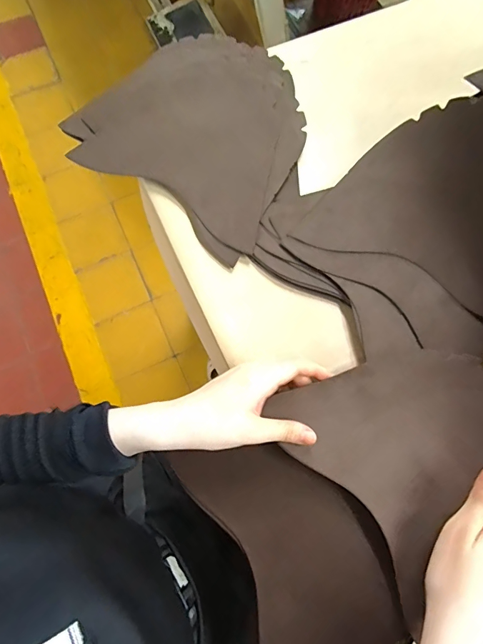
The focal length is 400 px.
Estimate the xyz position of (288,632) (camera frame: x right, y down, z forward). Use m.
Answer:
(0.040, 0.265, 0.342)

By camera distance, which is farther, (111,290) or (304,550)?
(111,290)

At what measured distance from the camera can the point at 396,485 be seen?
34.5 cm

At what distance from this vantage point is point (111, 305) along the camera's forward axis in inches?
49.58

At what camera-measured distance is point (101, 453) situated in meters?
0.36

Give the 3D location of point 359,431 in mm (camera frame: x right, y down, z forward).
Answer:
(106, 99, 363)

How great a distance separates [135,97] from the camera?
0.53 m

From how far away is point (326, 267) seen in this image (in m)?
0.46

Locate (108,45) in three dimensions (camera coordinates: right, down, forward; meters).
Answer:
(-0.501, -1.047, 1.518)

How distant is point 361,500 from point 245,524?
10.8 centimetres

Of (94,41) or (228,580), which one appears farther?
(94,41)

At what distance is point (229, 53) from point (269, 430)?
500 mm

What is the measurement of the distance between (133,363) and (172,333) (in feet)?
0.48

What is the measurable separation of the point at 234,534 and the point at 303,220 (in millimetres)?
340

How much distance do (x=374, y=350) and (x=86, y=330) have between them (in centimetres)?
103.0

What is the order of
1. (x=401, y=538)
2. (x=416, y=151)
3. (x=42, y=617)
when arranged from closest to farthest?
(x=42, y=617), (x=401, y=538), (x=416, y=151)

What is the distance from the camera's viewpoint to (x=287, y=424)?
345mm

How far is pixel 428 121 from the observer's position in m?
0.46

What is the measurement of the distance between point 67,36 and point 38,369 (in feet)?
4.13

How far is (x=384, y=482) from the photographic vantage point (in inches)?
13.68

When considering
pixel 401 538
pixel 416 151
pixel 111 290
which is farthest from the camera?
pixel 111 290

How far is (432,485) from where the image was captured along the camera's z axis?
0.34 meters

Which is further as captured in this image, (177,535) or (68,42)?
(68,42)
